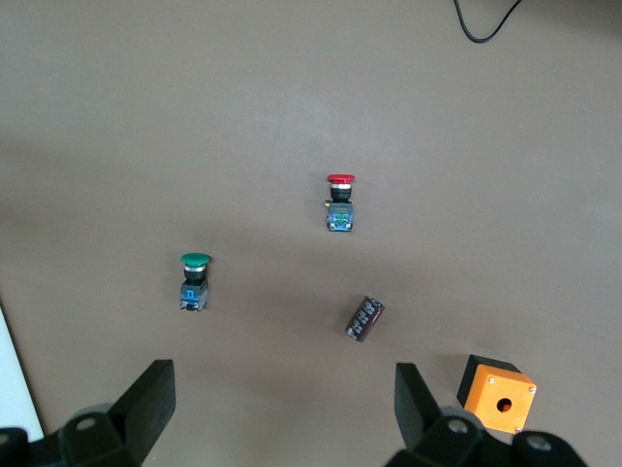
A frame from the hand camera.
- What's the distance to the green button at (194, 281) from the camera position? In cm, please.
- 53.6cm
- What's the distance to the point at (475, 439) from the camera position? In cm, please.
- 10.1cm
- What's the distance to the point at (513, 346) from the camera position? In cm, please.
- 57.6cm
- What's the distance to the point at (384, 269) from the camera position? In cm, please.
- 56.1cm
